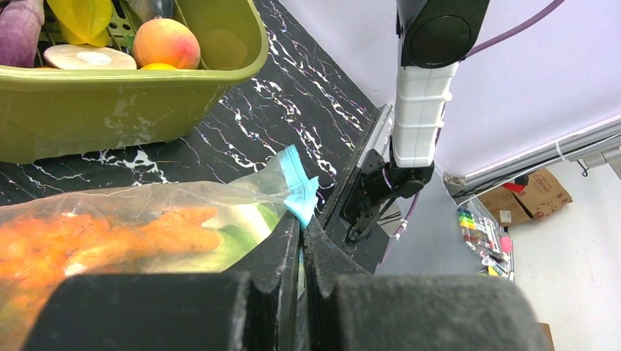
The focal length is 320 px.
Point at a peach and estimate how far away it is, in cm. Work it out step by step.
Position in the image: (165, 40)
Edge pixels: (134, 41), (198, 45)
Size in the image = √((198 − 134)² + (45 − 41)²) = 64 px
Actual size ≈ 6.9 cm
Depth = focal length × actual size ÷ size in the image = 320 × 6.9 ÷ 64 = 34.5 cm
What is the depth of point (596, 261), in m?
2.11
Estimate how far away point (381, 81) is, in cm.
75.5
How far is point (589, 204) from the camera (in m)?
2.40
